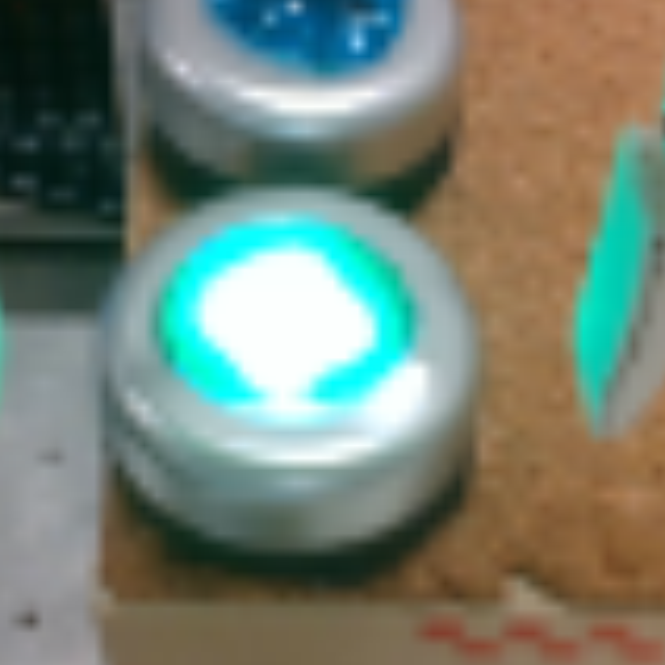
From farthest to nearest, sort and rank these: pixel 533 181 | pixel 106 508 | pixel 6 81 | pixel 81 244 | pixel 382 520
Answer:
pixel 6 81, pixel 81 244, pixel 533 181, pixel 106 508, pixel 382 520

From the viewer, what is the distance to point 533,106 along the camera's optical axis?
316 mm

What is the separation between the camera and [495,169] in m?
0.303

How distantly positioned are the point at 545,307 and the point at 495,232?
2.3 cm

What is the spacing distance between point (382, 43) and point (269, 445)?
0.095 m

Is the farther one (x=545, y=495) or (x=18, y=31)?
(x=18, y=31)

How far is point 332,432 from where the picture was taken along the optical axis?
0.216 meters

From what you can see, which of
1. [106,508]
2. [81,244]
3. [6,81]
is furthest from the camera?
[6,81]

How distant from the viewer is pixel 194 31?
26.7cm

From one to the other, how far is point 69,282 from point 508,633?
1585 mm

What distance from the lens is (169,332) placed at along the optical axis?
225 mm

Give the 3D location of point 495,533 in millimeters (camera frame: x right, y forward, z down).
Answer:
(30, 246, 38)

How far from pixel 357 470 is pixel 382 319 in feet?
0.090

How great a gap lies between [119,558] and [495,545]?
69mm

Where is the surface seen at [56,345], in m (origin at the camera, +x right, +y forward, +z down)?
(-0.168, 0.805, 0.008)

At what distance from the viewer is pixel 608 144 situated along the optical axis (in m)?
0.309

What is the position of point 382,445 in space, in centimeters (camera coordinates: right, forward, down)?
(0.8, 21.8, 1.9)

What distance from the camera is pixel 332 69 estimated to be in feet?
0.864

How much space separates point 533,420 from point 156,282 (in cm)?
8.1

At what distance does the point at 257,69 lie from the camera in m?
0.262

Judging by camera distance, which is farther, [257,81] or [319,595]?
[257,81]

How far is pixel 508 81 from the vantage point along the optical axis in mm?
321

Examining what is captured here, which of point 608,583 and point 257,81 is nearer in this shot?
point 608,583
